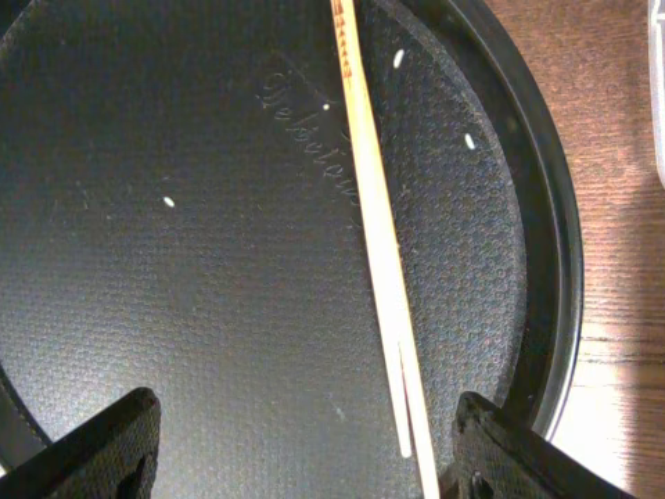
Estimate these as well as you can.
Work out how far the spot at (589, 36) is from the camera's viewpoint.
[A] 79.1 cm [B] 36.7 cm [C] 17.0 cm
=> [C]
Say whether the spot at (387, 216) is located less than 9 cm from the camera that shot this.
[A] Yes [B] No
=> [B]
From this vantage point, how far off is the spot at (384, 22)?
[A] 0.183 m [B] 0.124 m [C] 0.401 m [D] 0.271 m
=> [A]
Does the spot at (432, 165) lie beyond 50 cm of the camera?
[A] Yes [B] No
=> [B]
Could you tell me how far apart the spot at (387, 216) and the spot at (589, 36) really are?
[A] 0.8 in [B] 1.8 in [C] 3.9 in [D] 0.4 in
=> [C]
